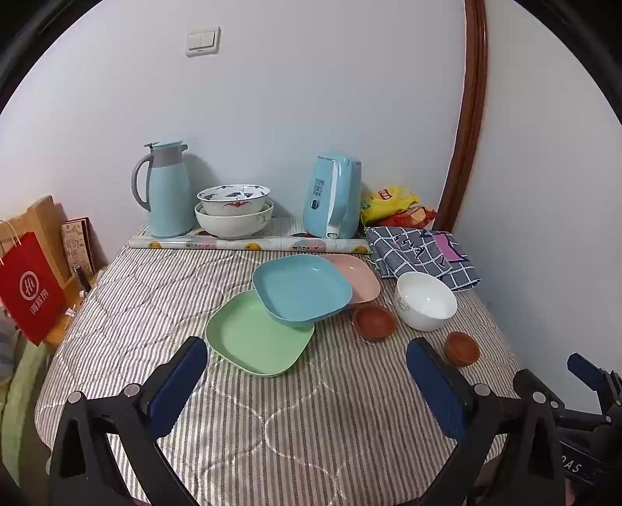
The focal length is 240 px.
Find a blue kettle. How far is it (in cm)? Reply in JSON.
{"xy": [331, 211], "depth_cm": 52.6}
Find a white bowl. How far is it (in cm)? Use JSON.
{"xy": [424, 301], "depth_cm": 41.9}
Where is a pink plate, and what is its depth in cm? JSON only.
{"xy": [366, 287], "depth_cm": 45.3}
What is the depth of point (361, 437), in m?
0.235
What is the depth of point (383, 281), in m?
0.492
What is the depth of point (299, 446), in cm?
22.3
